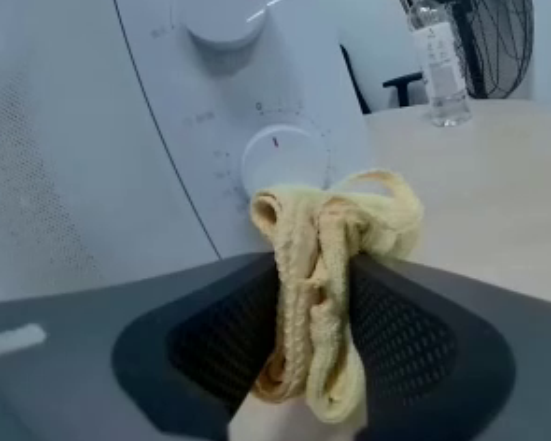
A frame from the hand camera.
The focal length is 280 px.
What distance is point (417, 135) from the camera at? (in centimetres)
38.3 cm.
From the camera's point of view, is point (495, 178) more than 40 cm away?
No.
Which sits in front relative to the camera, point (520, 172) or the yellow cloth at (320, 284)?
The yellow cloth at (320, 284).
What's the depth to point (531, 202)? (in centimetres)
16.7 cm.
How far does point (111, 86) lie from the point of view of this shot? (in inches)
4.4 in.
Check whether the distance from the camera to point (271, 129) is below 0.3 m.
Yes.
